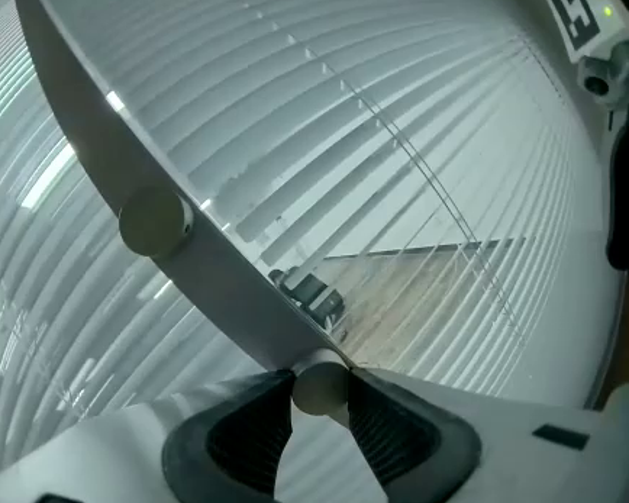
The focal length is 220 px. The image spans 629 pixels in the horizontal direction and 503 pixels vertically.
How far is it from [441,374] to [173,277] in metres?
0.220

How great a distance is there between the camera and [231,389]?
0.072 meters

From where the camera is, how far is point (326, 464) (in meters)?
0.137

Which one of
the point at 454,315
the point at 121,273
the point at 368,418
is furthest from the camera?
the point at 454,315

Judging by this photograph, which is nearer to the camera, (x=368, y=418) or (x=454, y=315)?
(x=368, y=418)

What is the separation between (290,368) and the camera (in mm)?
101

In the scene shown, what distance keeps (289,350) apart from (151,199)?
0.097 m

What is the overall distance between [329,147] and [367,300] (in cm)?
12.0

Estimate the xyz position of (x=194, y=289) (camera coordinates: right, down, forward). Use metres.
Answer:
(-0.059, 0.018, 0.098)

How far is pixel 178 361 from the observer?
12.8cm

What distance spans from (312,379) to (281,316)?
0.033m

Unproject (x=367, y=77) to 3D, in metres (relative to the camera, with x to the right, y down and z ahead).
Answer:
(0.049, -0.168, 0.177)

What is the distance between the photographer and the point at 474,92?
21.6 centimetres

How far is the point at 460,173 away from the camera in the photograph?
0.629ft

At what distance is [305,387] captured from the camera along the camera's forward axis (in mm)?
92

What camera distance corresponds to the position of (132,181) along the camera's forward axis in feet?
0.290

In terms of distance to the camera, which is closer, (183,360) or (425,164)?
(183,360)

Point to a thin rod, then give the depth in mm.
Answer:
(321, 389), 93 mm
